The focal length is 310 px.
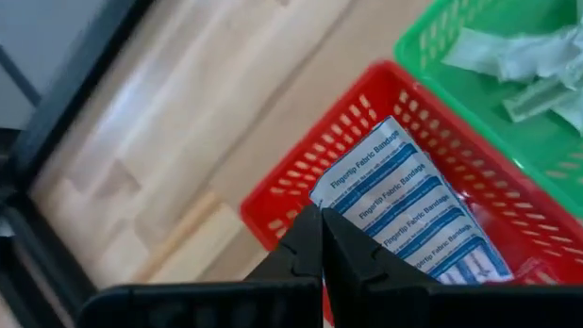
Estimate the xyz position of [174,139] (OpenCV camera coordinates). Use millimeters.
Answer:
(-96, -20, 253)

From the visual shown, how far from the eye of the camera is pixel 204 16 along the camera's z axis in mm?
244

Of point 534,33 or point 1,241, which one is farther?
point 1,241

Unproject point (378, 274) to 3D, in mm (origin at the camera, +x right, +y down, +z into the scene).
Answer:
(18, 23, 62)

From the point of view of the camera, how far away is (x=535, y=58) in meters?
0.157

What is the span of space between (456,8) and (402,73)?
0.048m

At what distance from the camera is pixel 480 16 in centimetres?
17.7

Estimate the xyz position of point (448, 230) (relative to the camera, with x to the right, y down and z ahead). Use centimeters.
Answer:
(5.7, 2.4, 10.8)

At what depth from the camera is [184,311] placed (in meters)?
0.036

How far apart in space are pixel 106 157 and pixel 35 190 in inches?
3.83

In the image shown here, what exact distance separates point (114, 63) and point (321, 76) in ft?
0.618

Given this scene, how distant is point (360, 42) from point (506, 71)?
0.088 meters

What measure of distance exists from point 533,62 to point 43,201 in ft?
1.334

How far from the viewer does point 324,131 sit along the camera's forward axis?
164 mm

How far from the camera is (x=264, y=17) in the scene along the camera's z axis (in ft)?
0.747

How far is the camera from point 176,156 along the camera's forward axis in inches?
9.92

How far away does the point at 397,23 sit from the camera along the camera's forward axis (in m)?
0.198

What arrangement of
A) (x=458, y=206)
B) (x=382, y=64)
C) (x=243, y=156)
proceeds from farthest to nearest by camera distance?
(x=243, y=156)
(x=382, y=64)
(x=458, y=206)

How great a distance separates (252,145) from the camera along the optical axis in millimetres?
231

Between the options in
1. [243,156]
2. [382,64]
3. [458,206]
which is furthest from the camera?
[243,156]

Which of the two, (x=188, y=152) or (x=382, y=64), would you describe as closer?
(x=382, y=64)

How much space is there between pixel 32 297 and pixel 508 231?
1.288ft

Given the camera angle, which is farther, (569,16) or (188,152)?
(188,152)
